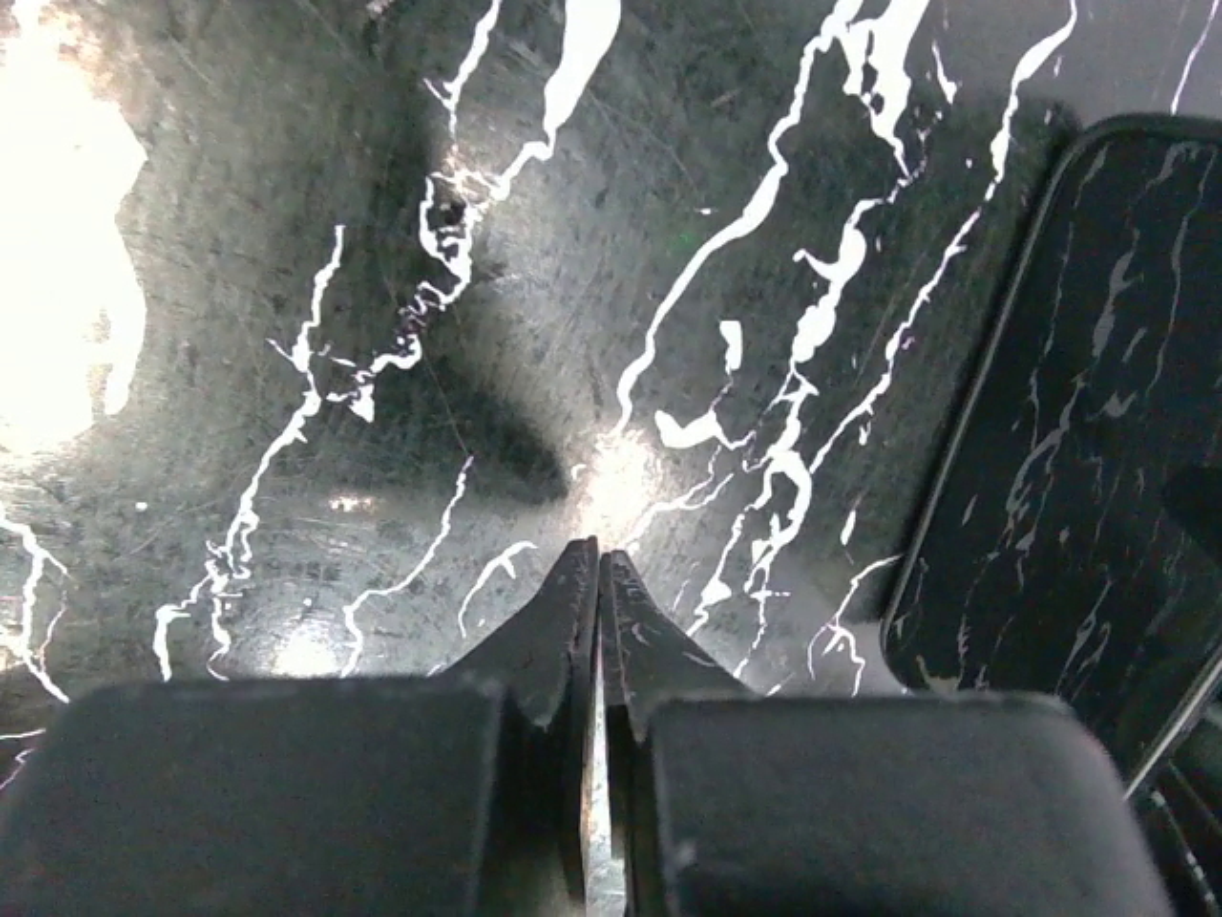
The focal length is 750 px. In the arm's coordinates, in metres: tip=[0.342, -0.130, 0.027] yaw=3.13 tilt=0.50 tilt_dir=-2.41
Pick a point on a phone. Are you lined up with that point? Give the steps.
Phone: pixel (1070, 440)
Where the gripper would land: (577, 519)
Gap right in the image ~ 0.101 m
Gap up in the image ~ 0.018 m
Image right, in the arm's axes = (cos(yaw), sin(yaw)) = (cos(3.13), sin(3.13)) = (-1.000, 0.012)
Image up, in the arm's axes = (-sin(yaw), cos(yaw)) = (-0.012, -1.000)
Move = gap right * image right + gap up * image up = 0.101 * (-1.000, 0.012) + 0.018 * (-0.012, -1.000) = (-0.101, -0.017) m
New position = tip + move = (0.342, -0.130) + (-0.101, -0.017) = (0.241, -0.147) m
Distance to move = sqrt((-0.101)**2 + (-0.017)**2) = 0.102 m
Lined up (within 0.02 m)? 0.102 >= 0.02, so no
